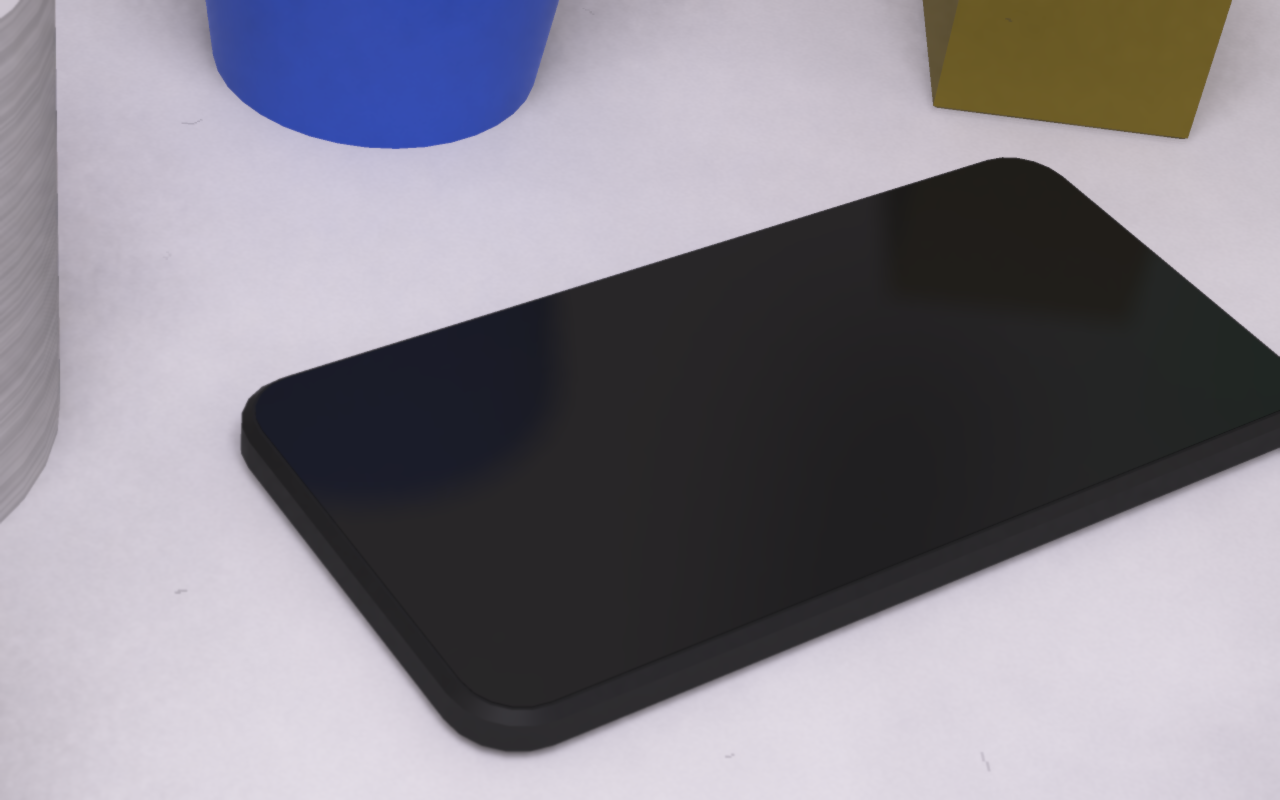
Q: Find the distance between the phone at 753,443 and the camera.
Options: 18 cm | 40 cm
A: 40 cm
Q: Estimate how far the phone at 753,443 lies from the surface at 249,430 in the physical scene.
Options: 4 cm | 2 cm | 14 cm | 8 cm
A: 8 cm
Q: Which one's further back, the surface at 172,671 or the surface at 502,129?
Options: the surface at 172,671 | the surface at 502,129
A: the surface at 502,129
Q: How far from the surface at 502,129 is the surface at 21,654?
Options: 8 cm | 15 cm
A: 15 cm
